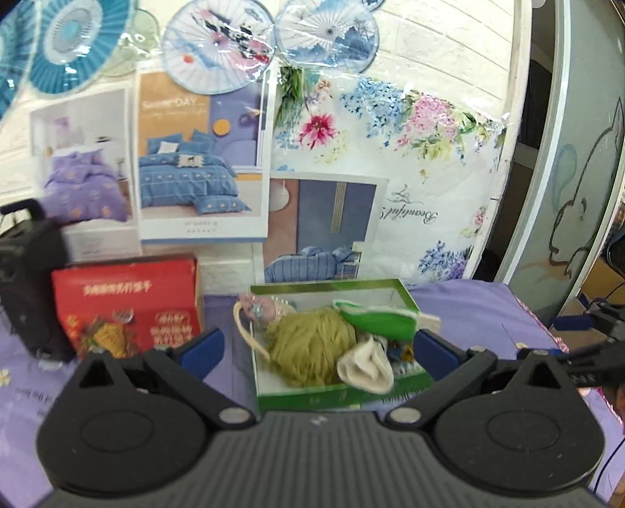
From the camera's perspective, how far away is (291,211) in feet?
1.489

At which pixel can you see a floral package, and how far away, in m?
[390, 156], 0.456 m

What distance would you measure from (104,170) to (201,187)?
166mm

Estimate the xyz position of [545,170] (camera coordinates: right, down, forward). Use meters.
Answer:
(0.578, -0.232, 0.559)

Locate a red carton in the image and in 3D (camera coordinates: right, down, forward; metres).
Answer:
[129, 312], at (-0.261, 0.072, 0.330)

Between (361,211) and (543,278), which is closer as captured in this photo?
(361,211)

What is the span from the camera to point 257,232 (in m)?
0.439

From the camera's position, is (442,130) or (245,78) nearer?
(245,78)

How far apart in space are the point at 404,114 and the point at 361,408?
0.459 meters

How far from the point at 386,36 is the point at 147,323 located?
0.566 m

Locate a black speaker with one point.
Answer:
(27, 281)

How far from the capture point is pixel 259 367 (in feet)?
1.240

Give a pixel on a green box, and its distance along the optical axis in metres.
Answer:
[344, 396], 0.355 metres

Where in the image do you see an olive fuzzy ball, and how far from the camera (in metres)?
[312,347], 0.367 metres

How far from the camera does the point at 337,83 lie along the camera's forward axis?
1.236 feet

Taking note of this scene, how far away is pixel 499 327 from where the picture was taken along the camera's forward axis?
552 millimetres

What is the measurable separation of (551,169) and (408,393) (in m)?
0.692

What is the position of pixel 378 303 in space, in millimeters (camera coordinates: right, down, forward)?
(110, 84, 556)

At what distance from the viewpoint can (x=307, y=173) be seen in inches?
16.32

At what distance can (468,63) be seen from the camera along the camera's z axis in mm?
405

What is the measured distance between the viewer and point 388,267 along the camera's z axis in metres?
0.575

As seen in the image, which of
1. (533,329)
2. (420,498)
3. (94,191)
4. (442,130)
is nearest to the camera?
(420,498)
